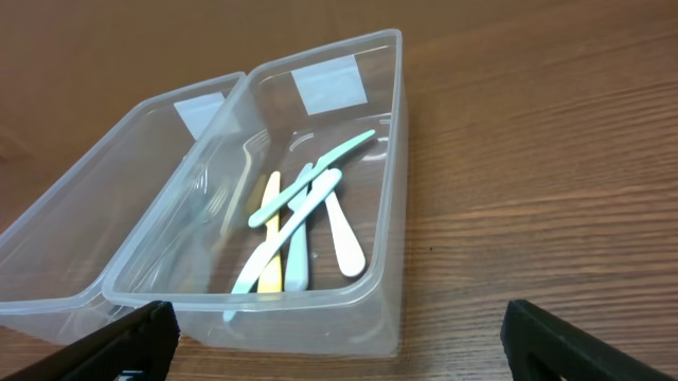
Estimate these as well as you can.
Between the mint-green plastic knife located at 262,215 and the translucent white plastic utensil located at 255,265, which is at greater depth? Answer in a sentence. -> The mint-green plastic knife sits farther back.
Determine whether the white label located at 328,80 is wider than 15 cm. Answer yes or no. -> No.
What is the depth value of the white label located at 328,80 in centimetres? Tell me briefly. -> Depth: 41.6 cm.
